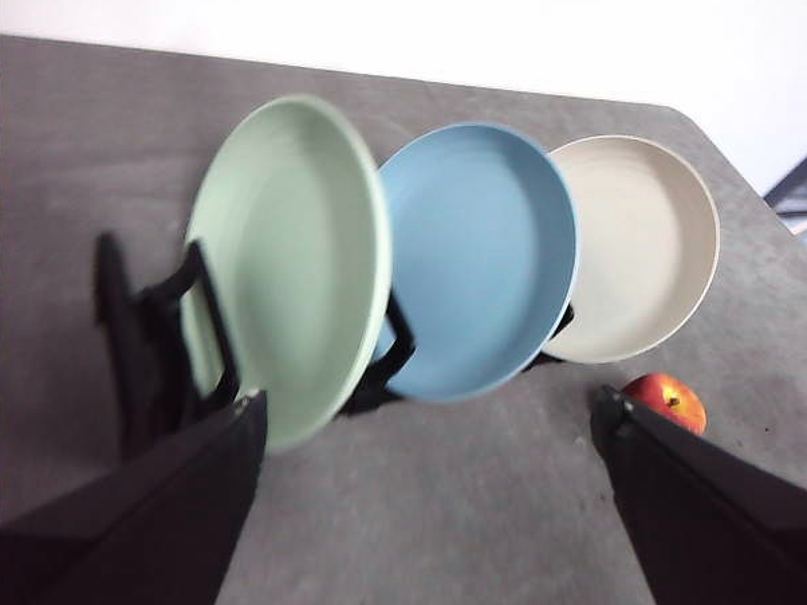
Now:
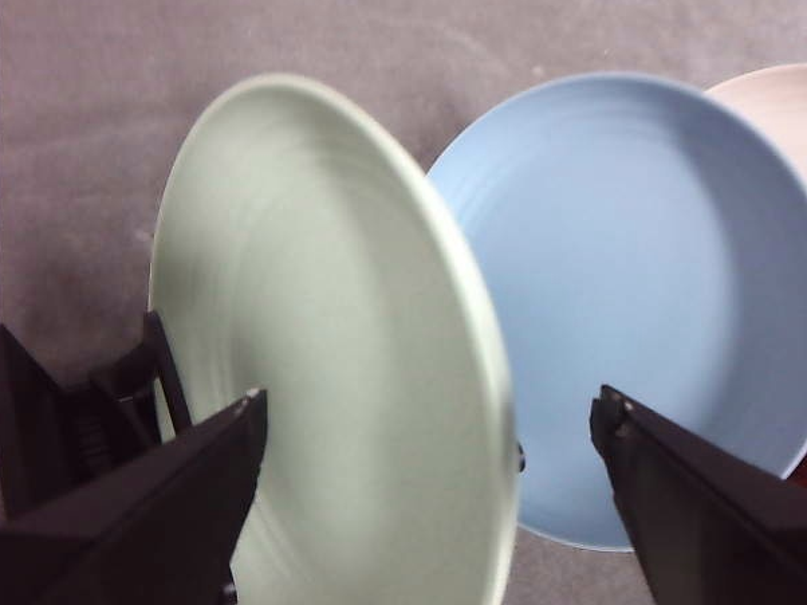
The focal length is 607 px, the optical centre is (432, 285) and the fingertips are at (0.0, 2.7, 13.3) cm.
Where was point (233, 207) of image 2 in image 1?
[245, 186]
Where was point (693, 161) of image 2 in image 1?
[518, 174]
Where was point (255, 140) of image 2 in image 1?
[263, 142]
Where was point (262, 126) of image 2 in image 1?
[274, 134]
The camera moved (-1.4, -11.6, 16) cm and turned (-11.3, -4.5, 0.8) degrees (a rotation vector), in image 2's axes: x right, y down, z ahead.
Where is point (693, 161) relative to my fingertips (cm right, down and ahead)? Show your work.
In image 1: (518, 174)
Lens distortion: small
Without the rotation = (518, 174) rotated by (11.3, 4.5, -0.8) degrees = (571, 39)
Shift in x = 571 − 693 = -122 px
Pixels from centre = 571 − 432 = 139 px
Depth = (focal length × move right − pixels from centre × move ahead) / shift = (607 × (-1.4) − 139 × 16) / (-122) = (-849.8 − 2224) / (-122) = -3073.8 / (-122) = 25.2 cm
Right of the camera = (x − centre x) × depth / focal length = (693 − 432) × 25.2 / 607 = 10.8 cm
Down from the camera = (y − centre y) × depth / focal length = (161 − 285) × 25.2 / 607 = -5.1 cm
From the fingertips = (right, down, depth) − fingertips = (10.8, -5.1, 25.2) − (0.0, 2.7, 13.3) = (10.8, -7.8, 11.9) cm
Between the fingers? no
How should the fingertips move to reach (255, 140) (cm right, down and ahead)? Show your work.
In image 1: (263, 142)
Lens distortion: small
Without the rotation = (263, 142) rotated by (11.3, 4.5, -0.8) degrees = (301, 14)
Shift in y = 14 − 140 = -126 px
Pixels from centre = 14 − 285 = -271 px
Depth = (focal length × move down − pixels from centre × move ahead) / shift = (607 × (-11.6) − (-271) × 16) / (-126) = (-7041.2 − (-4336)) / (-126) = -2705.2 / (-126) = 21.5 cm
Right of the camera = (x − centre x) × depth / focal length = (255 − 432) × 21.5 / 607 = -6.3 cm
Down from the camera = (y − centre y) × depth / focal length = (140 − 285) × 21.5 / 607 = -5.1 cm
From the fingertips = (right, down, depth) − fingertips = (-6.3, -5.1, 21.5) − (0.0, 2.7, 13.3) = (-6.3, -7.8, 8.2) cm
Between the fingers? no
